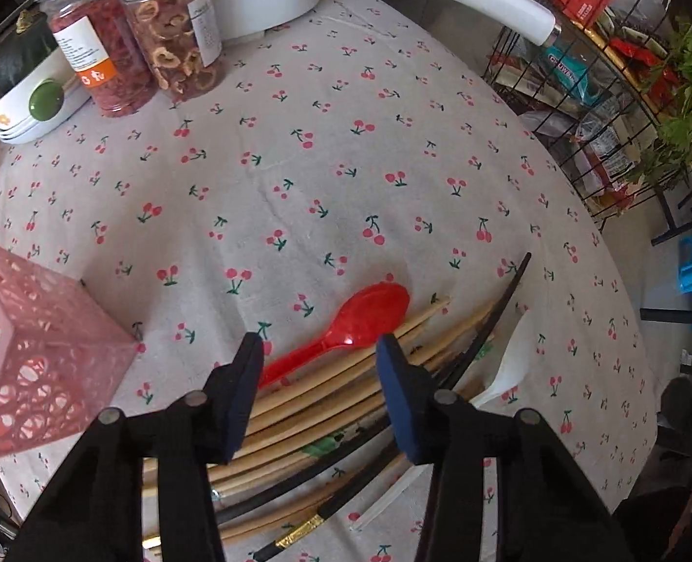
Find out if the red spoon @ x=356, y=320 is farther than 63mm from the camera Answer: Yes
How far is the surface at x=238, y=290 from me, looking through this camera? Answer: 150mm
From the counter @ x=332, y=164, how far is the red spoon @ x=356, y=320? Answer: 96mm
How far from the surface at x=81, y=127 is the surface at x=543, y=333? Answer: 392mm
